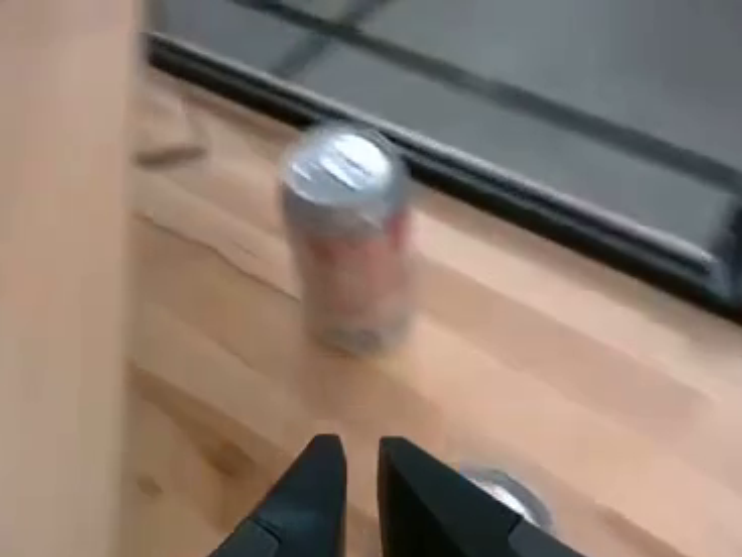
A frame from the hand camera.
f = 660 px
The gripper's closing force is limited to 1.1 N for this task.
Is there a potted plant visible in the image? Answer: No, there is no potted plant visible in the image.
Tell me how wide the silver can at (351, 212) is. Use cm. Roughly is fine. Answer: Something like 6cm.
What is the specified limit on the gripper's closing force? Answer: The closing force is limited to 1.1 N.
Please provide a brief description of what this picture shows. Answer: The picture shows a blurred silver and red can standing on a light wooden surface, with a second metallic object partly hidden behind dark gripper fingers in the foreground.
